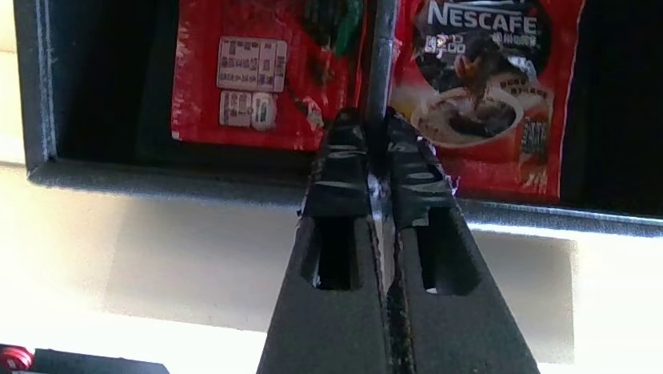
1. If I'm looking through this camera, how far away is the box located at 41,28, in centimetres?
Looking through the camera, the box located at 41,28 is about 11.6cm away.
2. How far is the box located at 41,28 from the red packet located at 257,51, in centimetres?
The real-world distance between the box located at 41,28 and the red packet located at 257,51 is approximately 6.4cm.
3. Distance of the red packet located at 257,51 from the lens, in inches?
From the lens, the red packet located at 257,51 is about 6.4in away.
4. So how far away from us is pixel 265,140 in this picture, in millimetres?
The distance from the camera to pixel 265,140 is 169mm.
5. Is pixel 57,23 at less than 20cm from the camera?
yes
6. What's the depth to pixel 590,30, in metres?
Looking through the camera, pixel 590,30 is about 0.159m away.
